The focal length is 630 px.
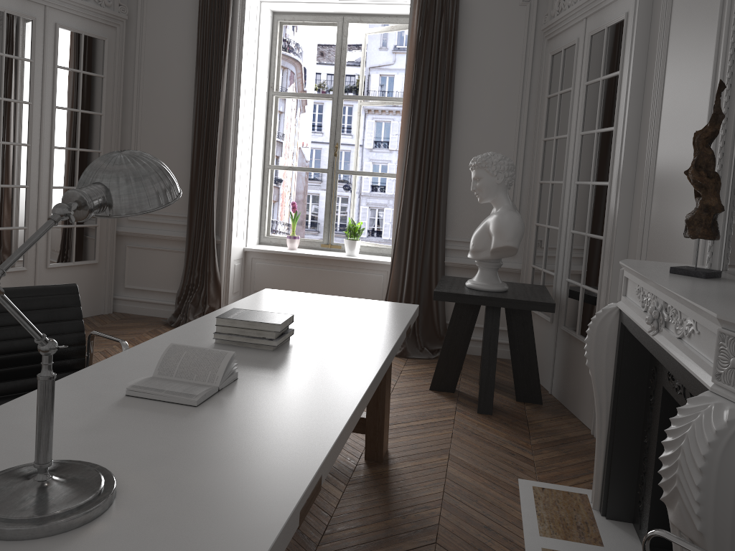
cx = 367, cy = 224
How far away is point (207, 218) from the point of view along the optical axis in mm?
5715

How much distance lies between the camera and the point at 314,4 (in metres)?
5.94

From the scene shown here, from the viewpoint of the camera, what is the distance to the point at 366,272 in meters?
5.95

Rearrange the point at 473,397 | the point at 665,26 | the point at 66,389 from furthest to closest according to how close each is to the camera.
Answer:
the point at 473,397, the point at 665,26, the point at 66,389

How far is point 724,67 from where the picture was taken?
2907mm

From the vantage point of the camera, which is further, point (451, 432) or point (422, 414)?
point (422, 414)

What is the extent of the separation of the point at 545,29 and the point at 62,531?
192 inches

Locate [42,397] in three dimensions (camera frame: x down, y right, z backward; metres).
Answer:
(0.33, -0.62, -1.21)

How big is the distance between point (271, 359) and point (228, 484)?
935 mm

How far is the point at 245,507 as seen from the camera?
1.26 meters

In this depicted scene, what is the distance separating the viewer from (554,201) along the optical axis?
4.70 meters

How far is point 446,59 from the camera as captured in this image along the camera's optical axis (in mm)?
5243

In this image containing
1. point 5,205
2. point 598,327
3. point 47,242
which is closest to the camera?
point 598,327

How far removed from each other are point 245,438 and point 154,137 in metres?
4.81

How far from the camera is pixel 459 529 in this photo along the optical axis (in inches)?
104

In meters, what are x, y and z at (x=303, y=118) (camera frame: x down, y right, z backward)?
(-1.52, -0.92, -9.15)

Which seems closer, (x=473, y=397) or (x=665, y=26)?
(x=665, y=26)

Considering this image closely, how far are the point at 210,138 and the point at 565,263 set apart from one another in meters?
3.24

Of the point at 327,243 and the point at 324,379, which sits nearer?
the point at 324,379

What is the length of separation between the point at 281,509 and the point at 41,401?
51 cm

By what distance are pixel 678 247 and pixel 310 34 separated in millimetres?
6954

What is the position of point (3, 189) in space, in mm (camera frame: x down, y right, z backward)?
(-272, -2830, -4930)

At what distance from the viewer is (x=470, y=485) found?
9.95ft
